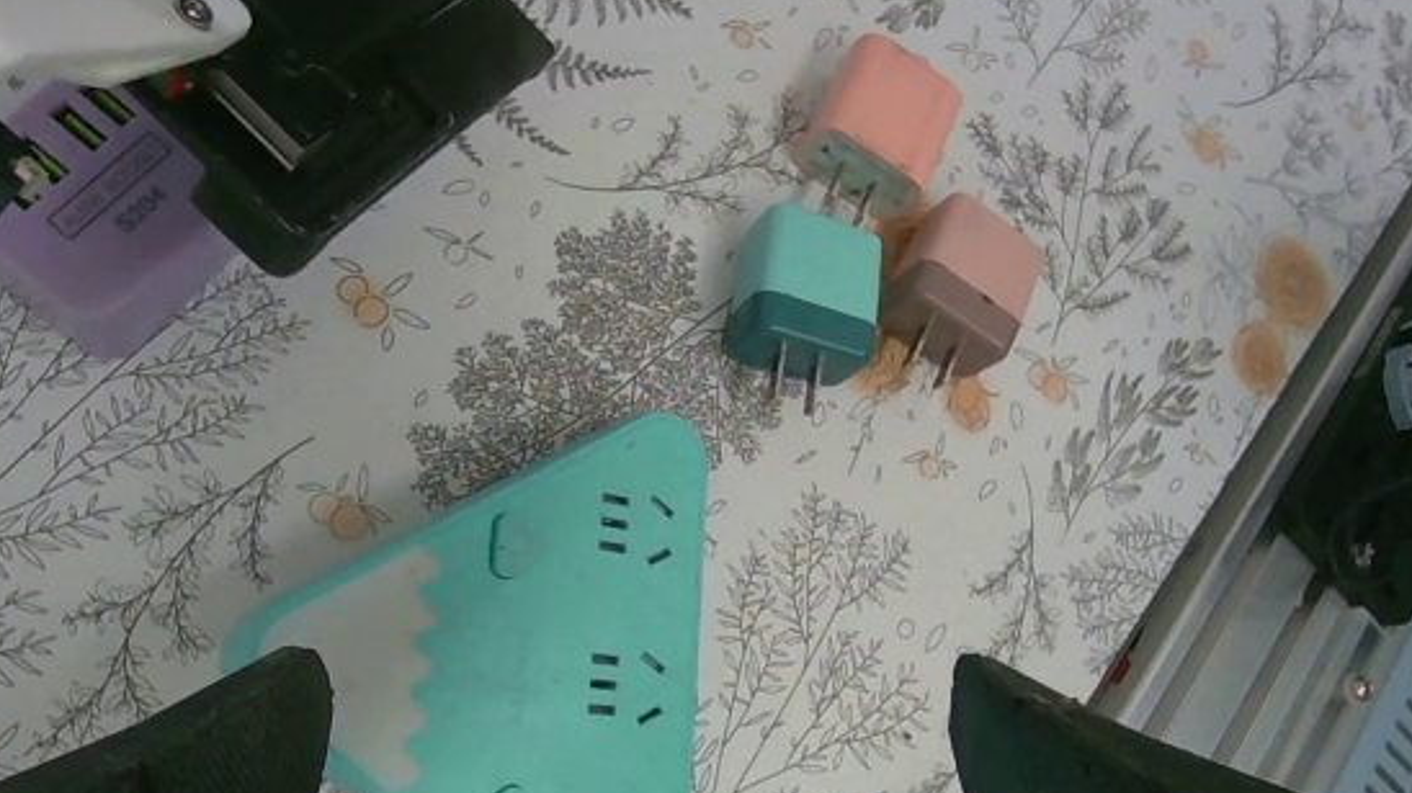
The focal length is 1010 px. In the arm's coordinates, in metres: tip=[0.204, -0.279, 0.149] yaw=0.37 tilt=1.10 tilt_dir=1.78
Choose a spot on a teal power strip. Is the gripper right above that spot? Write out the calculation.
Teal power strip: at (514, 647)
Going straight down, the gripper lands at: (509, 704)
Error right in the image ≈ 0.001 m
Error up in the image ≈ 0.014 m
Image right, in the arm's axes = (cos(yaw), sin(yaw)) = (cos(0.37), sin(0.37)) = (0.932, 0.362)
Image up, in the arm's axes = (-sin(yaw), cos(yaw)) = (-0.362, 0.932)
Move = error right · image right + error up · image up = 0.001 · (0.932, 0.362) + 0.014 · (-0.362, 0.932) = (-0.004, 0.013) m
Target = tip + move = (0.204, -0.279) + (-0.004, 0.013) = (0.200, -0.266) m
Distance to move = √((-0.004)² + 0.013²) = 0.014 m
Lined up (within 0.02 m)? 0.014 < 0.02, so yes
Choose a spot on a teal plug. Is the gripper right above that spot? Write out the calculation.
Teal plug: at (810, 271)
Going straight down, the gripper lands at: (509, 704)
Error right in the image ≈ 0.090 m
Error up in the image ≈ 0.132 m
Image right, in the arm's axes = (cos(yaw), sin(yaw)) = (cos(0.37), sin(0.37)) = (0.932, 0.362)
Image up, in the arm's axes = (-sin(yaw), cos(yaw)) = (-0.362, 0.932)
Move = error right · image right + error up · image up = 0.090 · (0.932, 0.362) + 0.132 · (-0.362, 0.932) = (0.036, 0.156) m
Target = tip + move = (0.204, -0.279) + (0.036, 0.156) = (0.240, -0.123) m
Distance to move = √(0.036² + 0.156²) = 0.160 m
Lined up (within 0.02 m)? 0.160 ≥ 0.02, so no
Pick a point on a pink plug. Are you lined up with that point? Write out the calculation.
Pink plug: at (879, 130)
Going straight down, the gripper lands at: (509, 704)
Error right in the image ≈ 0.115 m
Error up in the image ≈ 0.184 m
Image right, in the arm's axes = (cos(yaw), sin(yaw)) = (cos(0.37), sin(0.37)) = (0.932, 0.362)
Image up, in the arm's axes = (-sin(yaw), cos(yaw)) = (-0.362, 0.932)
Move = error right · image right + error up · image up = 0.115 · (0.932, 0.362) + 0.184 · (-0.362, 0.932) = (0.041, 0.213) m
Target = tip + move = (0.204, -0.279) + (0.041, 0.213) = (0.245, -0.066) m
Distance to move = √(0.041² + 0.213²) = 0.217 m
Lined up (within 0.02 m)? 0.217 ≥ 0.02, so no
